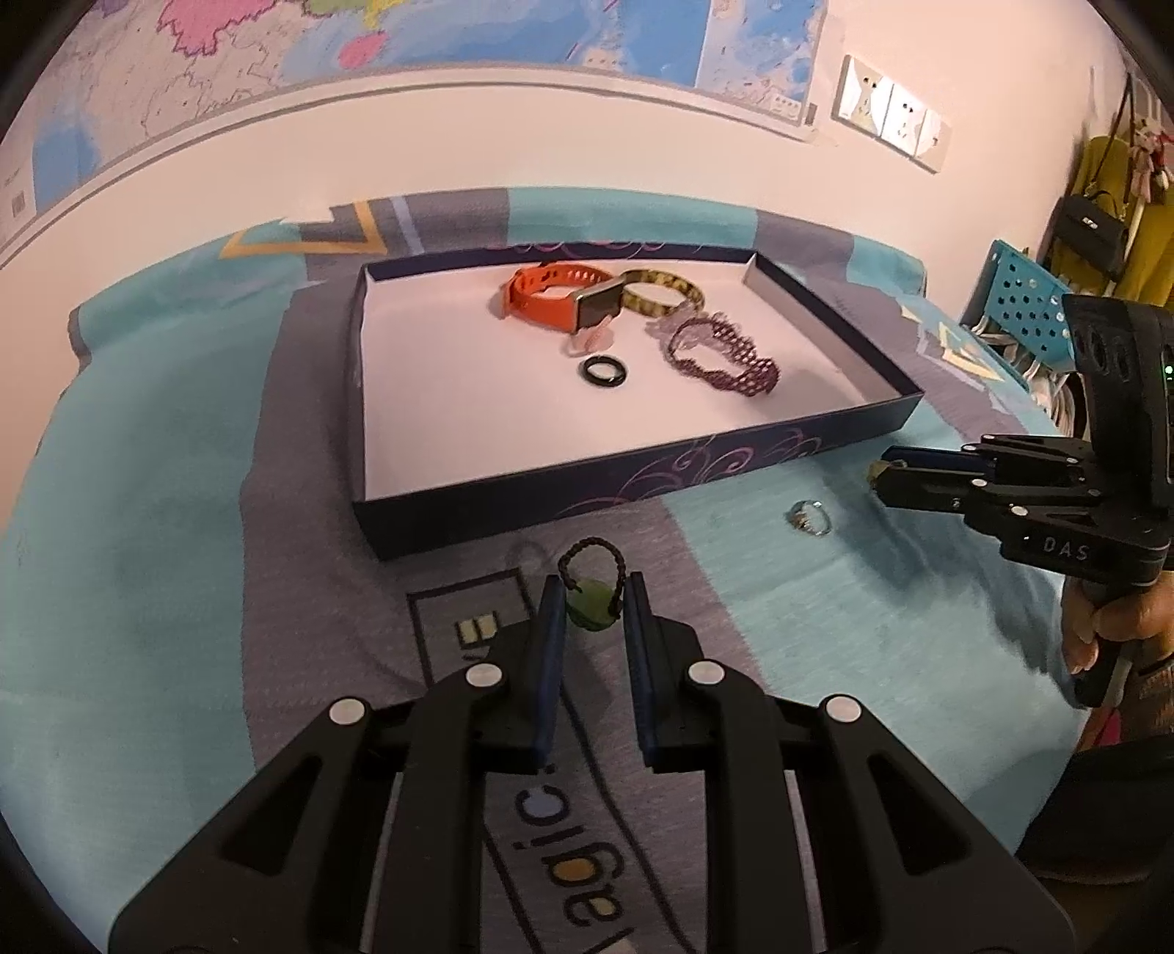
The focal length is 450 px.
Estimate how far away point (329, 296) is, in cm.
25.0
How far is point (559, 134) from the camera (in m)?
0.293
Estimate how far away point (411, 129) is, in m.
0.249
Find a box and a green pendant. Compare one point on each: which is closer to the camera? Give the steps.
Box: pixel (478, 432), depth: about 18.5 cm
Green pendant: pixel (588, 604), depth: about 12.6 cm
Compare the depths: 12.6 < 18.5
Closer to the camera: green pendant
